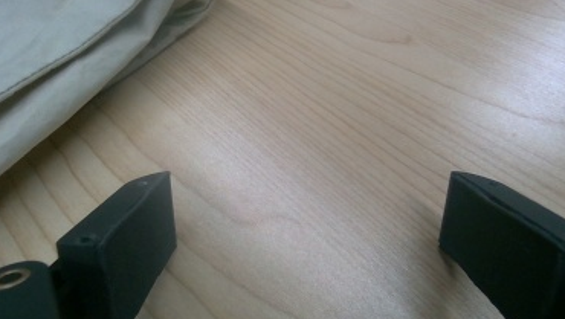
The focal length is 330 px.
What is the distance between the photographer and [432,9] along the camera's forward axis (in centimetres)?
15.5

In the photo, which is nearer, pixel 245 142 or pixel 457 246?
pixel 457 246

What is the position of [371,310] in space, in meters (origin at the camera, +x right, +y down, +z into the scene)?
(0.024, 0.042, 0.090)

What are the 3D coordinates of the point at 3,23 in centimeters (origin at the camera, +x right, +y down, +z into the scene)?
(-9.8, -4.8, 11.6)

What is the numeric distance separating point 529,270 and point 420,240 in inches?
1.52

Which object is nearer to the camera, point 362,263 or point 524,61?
point 362,263

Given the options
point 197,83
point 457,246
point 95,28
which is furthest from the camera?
point 197,83

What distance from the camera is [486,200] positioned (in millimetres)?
72

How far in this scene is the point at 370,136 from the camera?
119 millimetres

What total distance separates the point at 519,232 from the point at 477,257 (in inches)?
0.55

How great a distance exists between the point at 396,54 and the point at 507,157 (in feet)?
0.193

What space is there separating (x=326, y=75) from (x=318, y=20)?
34 mm

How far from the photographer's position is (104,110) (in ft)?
0.406

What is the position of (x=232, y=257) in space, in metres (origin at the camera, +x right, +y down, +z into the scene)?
(-0.015, 0.029, 0.097)

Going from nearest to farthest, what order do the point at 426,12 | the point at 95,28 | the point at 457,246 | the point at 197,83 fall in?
the point at 457,246
the point at 95,28
the point at 197,83
the point at 426,12

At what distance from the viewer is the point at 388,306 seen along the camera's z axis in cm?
9.1

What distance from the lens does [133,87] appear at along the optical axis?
13.0 centimetres

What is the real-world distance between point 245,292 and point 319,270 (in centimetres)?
2.2

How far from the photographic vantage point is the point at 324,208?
10.5cm

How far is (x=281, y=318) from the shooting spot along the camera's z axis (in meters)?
0.089

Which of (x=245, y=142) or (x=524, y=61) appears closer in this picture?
(x=245, y=142)

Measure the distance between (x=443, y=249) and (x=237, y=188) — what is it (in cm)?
6.6

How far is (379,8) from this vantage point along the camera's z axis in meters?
0.155
